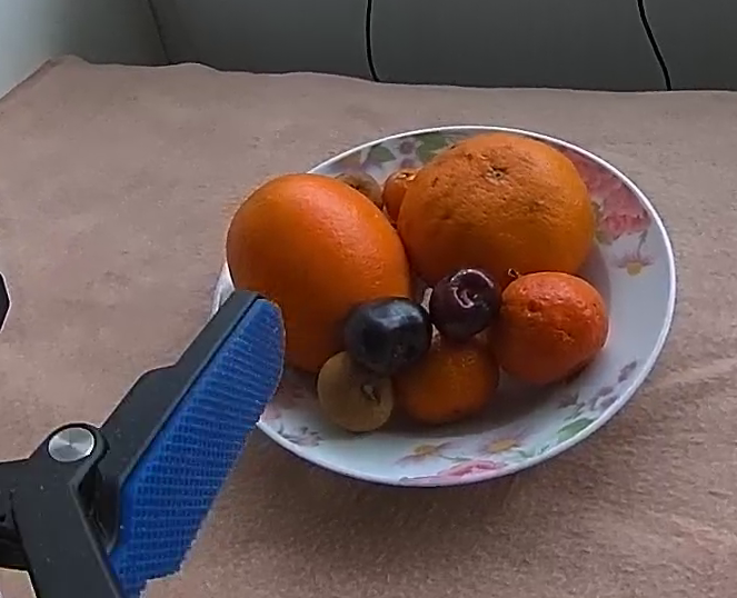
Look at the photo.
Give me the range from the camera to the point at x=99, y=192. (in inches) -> 15.7 inches
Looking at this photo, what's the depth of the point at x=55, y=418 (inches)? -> 11.4 inches
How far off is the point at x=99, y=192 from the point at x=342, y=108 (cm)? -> 16.3 centimetres
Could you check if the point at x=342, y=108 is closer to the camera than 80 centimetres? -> Yes
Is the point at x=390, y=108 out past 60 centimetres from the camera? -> No
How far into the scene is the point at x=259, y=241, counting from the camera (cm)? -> 23.7 centimetres
